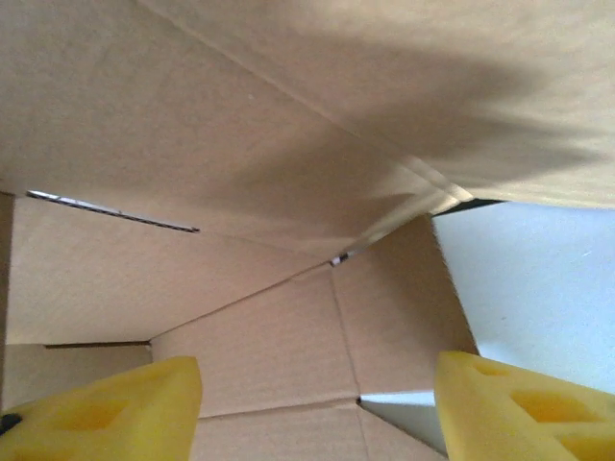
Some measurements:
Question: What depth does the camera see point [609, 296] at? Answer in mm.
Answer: Roughly 87 millimeters

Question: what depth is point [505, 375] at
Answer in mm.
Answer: Roughly 76 millimeters

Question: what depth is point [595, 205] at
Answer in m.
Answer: Roughly 0.091 meters

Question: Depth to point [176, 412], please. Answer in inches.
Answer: Roughly 3.1 inches

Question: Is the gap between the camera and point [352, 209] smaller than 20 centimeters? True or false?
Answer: True

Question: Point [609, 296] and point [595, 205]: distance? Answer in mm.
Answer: Roughly 22 millimeters

